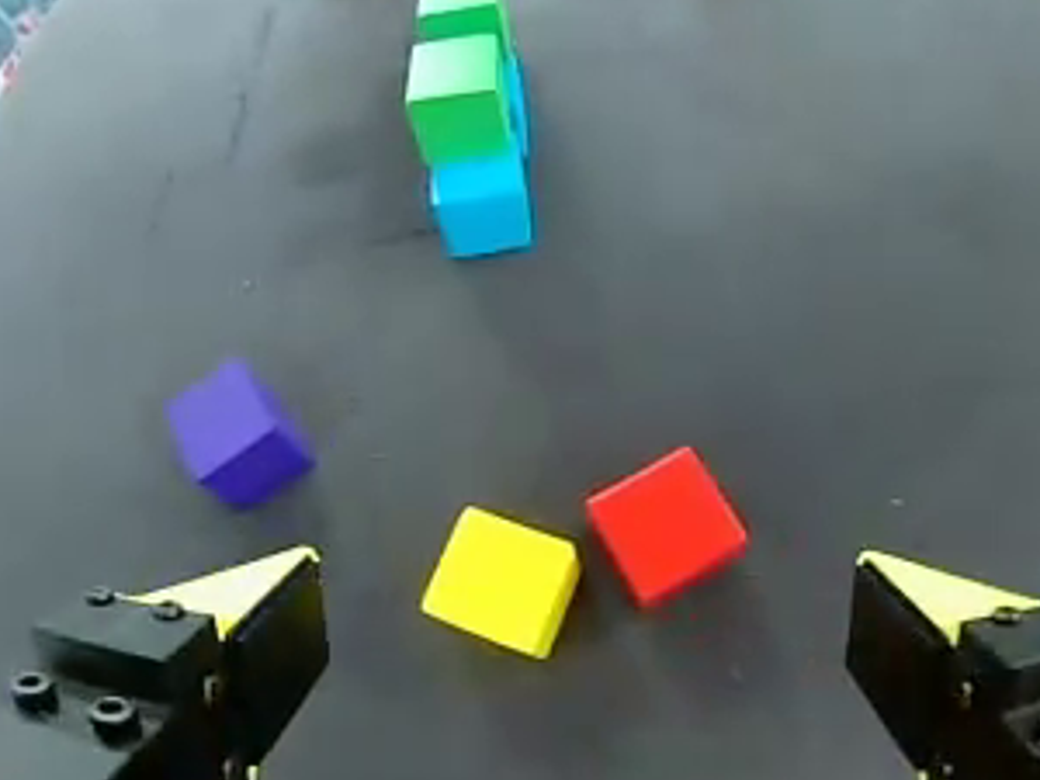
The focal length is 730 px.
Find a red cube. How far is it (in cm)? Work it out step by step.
Position in the image: (663, 521)
Opposite edges: (614, 557), (718, 494)
Span in the image = √((718 - 614)² + (557 - 494)²) = 122 px
Physical span ≈ 3.1 cm
Depth = focal length · physical span / span in the image = 730 · 3.1 / 122 = 18.5 cm
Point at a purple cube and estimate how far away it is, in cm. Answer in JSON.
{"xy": [240, 445], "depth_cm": 19.4}
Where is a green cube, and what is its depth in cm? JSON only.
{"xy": [455, 81], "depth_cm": 22.3}
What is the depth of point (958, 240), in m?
0.250
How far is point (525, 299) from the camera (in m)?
0.249
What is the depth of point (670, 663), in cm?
18.2
